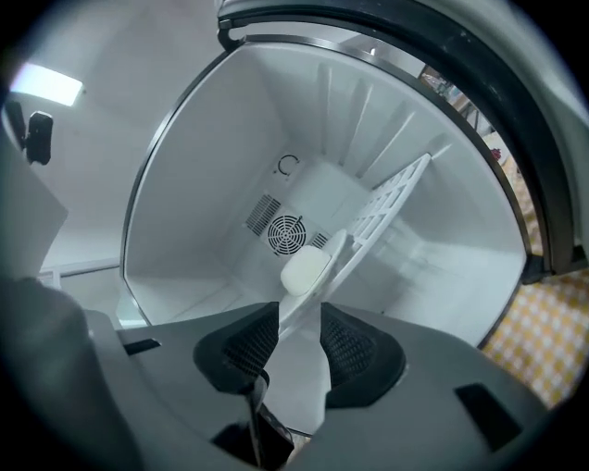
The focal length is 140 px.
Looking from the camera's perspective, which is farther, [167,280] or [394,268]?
[394,268]

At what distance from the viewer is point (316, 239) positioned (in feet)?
0.919

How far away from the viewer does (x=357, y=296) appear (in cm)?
27.6

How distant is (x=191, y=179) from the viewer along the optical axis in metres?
0.167

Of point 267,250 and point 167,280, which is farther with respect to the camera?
point 267,250

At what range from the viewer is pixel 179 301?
0.603 ft

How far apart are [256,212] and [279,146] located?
0.498 ft

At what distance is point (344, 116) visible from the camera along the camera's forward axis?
125 millimetres

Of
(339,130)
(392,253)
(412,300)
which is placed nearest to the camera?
(339,130)

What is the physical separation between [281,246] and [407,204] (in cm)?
24.6

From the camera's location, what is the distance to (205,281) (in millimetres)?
258

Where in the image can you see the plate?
(292,302)

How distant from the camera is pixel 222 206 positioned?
26.1 cm

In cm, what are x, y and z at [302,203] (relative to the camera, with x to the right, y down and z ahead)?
(1.6, -6.6, 28.2)

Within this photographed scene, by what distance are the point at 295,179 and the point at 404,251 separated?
0.899 feet

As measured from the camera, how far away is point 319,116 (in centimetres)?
15.0

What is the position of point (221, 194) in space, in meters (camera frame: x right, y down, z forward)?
(-0.134, -0.075, 0.237)

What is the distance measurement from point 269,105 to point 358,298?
1.304 ft
